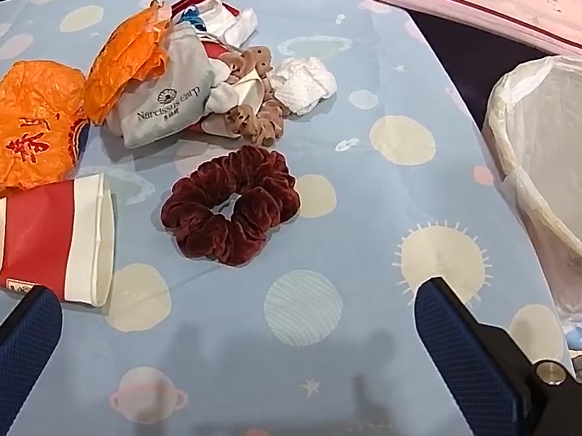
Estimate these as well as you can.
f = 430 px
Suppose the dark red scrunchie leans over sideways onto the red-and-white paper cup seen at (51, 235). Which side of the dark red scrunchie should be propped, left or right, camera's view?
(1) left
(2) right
(1) left
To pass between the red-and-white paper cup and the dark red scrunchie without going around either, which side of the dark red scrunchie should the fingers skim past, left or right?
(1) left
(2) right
(1) left
